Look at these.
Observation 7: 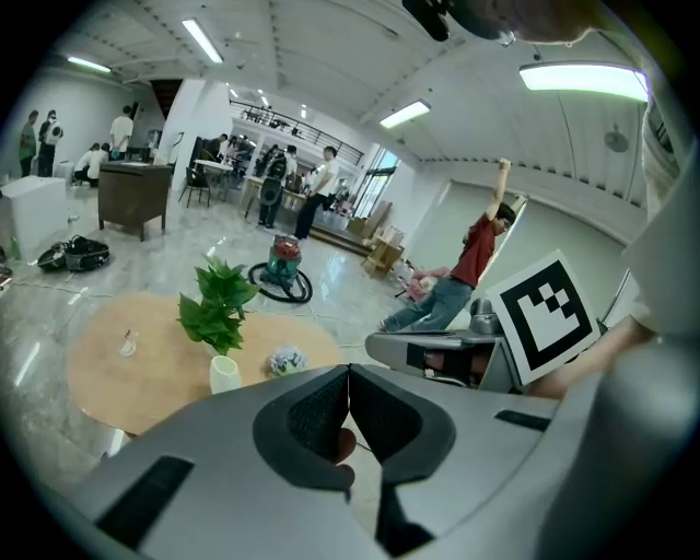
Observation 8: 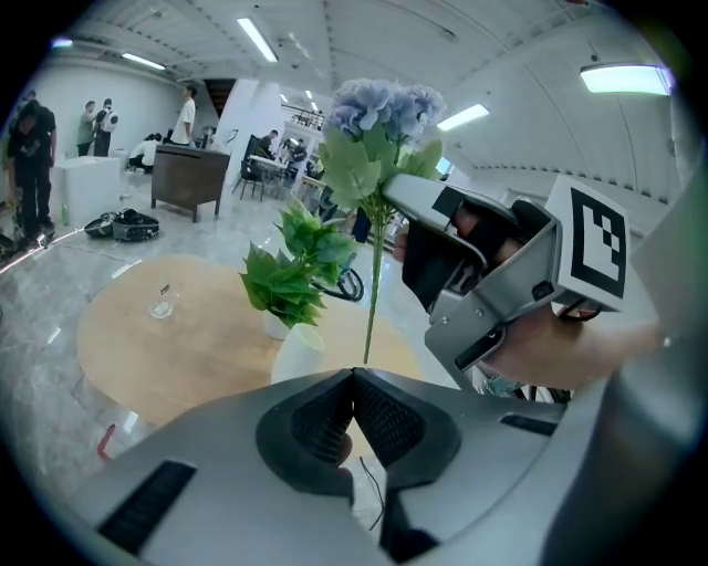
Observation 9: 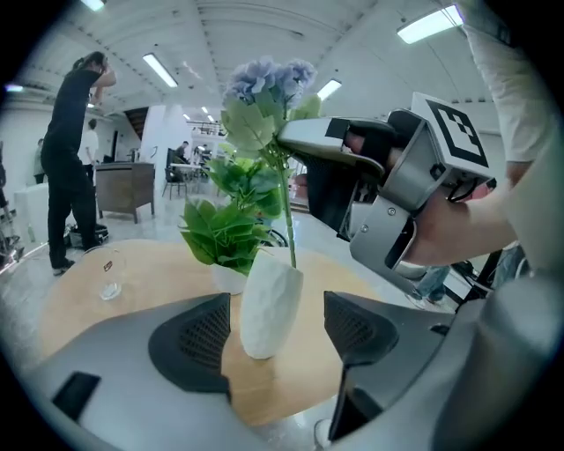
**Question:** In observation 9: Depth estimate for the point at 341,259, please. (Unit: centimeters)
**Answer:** It's about 168 centimetres away.

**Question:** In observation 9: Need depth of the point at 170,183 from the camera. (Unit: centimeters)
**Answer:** It's 246 centimetres away.

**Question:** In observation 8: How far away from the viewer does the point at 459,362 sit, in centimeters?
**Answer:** Close to 10 centimetres.

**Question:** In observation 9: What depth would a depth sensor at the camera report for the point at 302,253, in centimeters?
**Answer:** 63 centimetres from the camera.

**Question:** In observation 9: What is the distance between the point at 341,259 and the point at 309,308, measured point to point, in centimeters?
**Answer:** Around 155 centimetres, point to point.

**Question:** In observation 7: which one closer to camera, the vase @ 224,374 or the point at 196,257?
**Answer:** It looks like the vase @ 224,374 is nearer.

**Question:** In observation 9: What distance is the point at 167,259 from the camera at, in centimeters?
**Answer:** Around 36 centimetres.

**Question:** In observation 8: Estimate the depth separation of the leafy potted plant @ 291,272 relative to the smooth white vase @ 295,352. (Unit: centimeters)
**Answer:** Approximately 10 centimetres.

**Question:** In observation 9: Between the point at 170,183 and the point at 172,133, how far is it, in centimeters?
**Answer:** I'd say 242 centimetres.

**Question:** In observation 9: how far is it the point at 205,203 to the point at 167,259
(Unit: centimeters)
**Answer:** Straight line: 31 centimetres.

